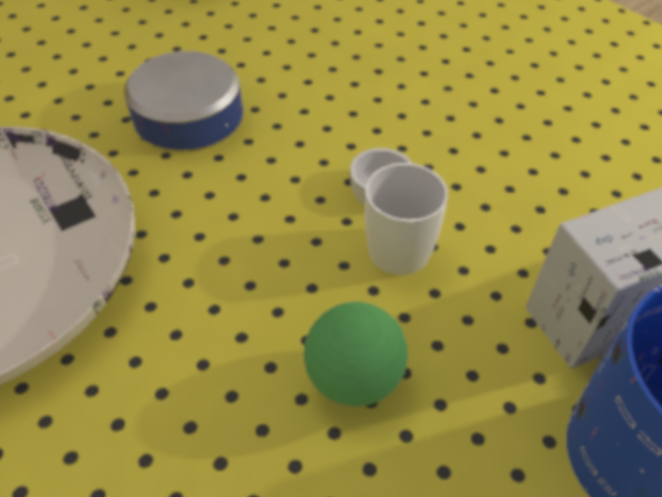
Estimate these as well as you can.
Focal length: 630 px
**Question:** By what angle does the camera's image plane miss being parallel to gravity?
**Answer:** around 49°

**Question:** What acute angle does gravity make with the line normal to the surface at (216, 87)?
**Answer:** around 0°

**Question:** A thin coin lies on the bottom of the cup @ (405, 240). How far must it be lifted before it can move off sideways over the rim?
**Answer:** around 2.1 inches

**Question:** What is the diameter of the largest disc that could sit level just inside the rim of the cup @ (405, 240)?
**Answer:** around 1.8 inches

